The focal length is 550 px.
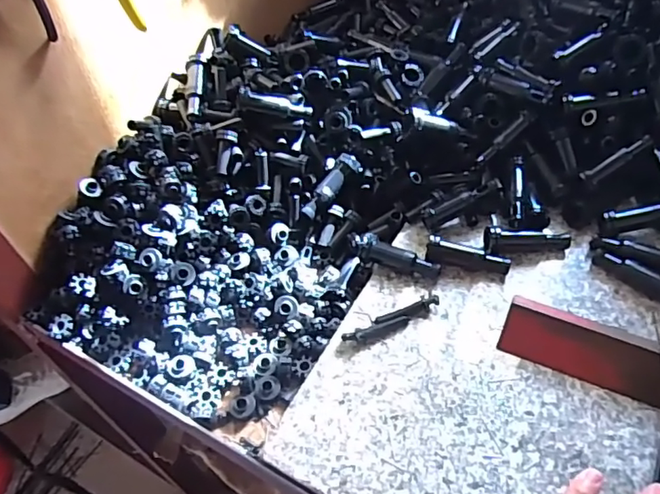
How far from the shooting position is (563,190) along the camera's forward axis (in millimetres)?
466

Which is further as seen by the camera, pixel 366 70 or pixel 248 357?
pixel 366 70

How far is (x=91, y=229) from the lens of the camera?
17.56 inches

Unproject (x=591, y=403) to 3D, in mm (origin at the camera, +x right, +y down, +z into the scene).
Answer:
(176, 106, 368)

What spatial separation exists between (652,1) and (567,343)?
32.6 cm

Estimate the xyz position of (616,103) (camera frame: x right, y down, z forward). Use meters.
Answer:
(0.233, -0.117, 0.444)

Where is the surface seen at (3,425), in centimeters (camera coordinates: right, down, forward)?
(-72.0, 39.3, 120.3)

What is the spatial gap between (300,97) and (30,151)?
0.751 ft

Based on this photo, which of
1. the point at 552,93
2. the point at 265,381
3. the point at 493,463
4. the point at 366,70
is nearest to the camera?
the point at 493,463

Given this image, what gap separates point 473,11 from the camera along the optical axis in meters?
0.564

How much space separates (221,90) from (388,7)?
0.856ft

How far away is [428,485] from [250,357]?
160 mm

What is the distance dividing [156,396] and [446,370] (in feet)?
0.698

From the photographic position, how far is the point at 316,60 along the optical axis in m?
0.531

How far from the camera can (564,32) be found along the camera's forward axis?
49.9 centimetres

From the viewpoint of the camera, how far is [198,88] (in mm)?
505

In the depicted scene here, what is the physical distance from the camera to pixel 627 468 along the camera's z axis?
0.340m

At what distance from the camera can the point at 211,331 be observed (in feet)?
1.445

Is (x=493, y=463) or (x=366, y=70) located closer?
(x=493, y=463)

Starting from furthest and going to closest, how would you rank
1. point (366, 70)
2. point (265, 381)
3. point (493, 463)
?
point (366, 70) > point (265, 381) > point (493, 463)

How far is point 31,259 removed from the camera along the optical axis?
44.5cm

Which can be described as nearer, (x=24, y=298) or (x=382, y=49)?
(x=24, y=298)

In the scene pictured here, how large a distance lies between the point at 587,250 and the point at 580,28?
0.208m
